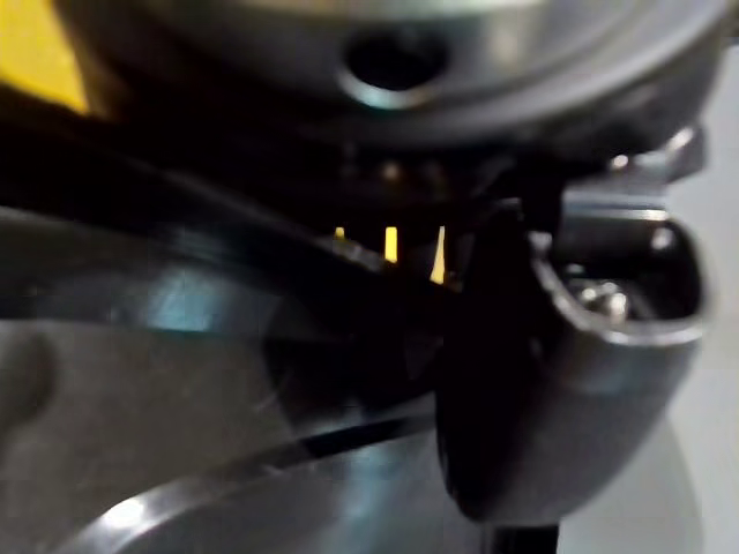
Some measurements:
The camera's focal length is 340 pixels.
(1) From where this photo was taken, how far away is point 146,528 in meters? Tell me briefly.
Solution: 0.066 meters from the camera.
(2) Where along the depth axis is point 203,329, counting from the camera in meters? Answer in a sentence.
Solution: Point 203,329 sits about 0.069 meters away.
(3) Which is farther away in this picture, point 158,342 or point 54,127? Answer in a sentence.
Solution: Point 158,342, it's more distant.
